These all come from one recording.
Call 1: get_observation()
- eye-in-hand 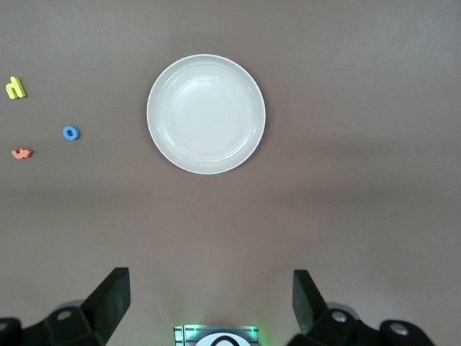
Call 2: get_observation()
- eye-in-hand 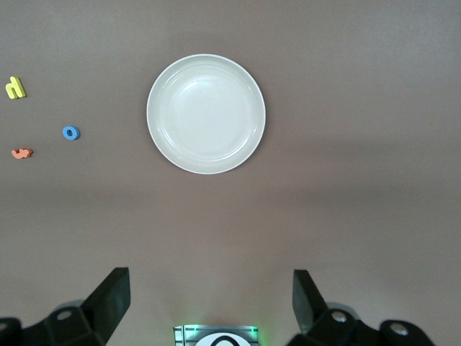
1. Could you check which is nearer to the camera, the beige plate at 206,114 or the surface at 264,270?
The beige plate at 206,114, I think.
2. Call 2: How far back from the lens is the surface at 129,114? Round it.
Roughly 0.49 m from the viewpoint.
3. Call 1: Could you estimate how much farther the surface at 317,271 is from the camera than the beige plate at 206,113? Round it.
The surface at 317,271 is farther by 0.11 m.
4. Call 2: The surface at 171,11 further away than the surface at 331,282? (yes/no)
no
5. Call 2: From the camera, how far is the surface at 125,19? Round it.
It's roughly 0.44 m from the lens.
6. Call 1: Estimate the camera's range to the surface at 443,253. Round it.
The surface at 443,253 sits about 0.58 m away.
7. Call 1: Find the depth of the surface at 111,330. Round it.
0.13 m or so.
